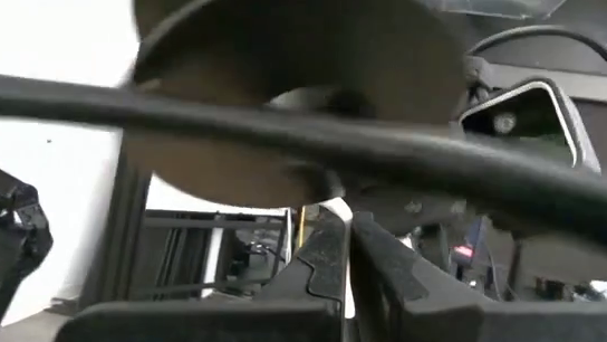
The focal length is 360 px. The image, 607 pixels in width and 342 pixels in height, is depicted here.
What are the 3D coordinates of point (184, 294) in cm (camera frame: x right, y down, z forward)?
(-88.6, 92.1, 272.4)

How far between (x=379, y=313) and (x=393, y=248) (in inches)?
0.57

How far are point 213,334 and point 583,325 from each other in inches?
1.40

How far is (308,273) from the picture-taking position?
0.221 feet

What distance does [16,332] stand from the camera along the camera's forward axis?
2.363m

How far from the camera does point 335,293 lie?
0.061 meters

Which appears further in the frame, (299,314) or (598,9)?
(598,9)

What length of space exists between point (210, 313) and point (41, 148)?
2.922m

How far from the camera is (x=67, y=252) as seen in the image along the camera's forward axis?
2.600 metres

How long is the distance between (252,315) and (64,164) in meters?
2.989

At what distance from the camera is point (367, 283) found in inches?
3.09

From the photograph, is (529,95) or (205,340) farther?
(529,95)

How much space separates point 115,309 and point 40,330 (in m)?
3.129

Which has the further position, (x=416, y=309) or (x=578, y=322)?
(x=416, y=309)

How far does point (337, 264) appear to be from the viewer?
0.234ft

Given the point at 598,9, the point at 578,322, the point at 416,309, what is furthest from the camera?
the point at 598,9

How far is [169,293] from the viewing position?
8.573 ft

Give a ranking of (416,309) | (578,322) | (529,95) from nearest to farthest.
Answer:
(578,322) < (416,309) < (529,95)

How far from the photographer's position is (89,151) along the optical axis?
2.665m

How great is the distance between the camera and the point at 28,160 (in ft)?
7.647

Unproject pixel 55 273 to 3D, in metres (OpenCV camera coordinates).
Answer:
(-1.731, 0.712, 2.548)

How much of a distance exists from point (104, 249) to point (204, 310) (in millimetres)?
507

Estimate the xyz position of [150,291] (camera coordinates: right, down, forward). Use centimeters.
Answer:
(-105.0, 82.2, 250.2)
